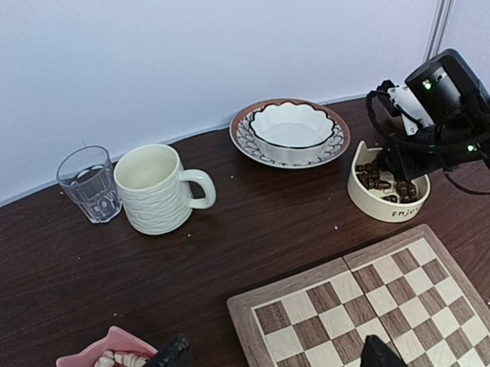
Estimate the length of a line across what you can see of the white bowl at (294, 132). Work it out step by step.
Real span ≈ 13.4 cm
Opposite edges: (250, 128), (330, 137)
Apparent span = sqrt((330 - 250)^2 + (137 - 128)^2) = 81 px
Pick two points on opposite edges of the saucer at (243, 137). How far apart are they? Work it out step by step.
Real span ≈ 20.4 cm
Opposite edges: (230, 134), (350, 134)
Apparent span = 350 - 230 = 120 px
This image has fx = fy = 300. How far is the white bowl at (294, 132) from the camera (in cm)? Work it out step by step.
Distance = focal length * real span / apparent span = 300 * 13.4 / 81 = 49.6 cm
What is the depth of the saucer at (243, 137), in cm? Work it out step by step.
Distance = focal length * real span / apparent span = 300 * 20.4 / 120 = 51.0 cm
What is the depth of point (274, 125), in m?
0.52
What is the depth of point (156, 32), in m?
0.40
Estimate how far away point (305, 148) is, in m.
0.43
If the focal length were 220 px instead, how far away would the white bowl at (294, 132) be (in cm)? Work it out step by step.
Distance = focal length * real span / apparent span = 220 * 13.4 / 81 = 36.4 cm
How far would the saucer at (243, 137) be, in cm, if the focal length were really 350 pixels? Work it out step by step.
Distance = focal length * real span / apparent span = 350 * 20.4 / 120 = 59.5 cm
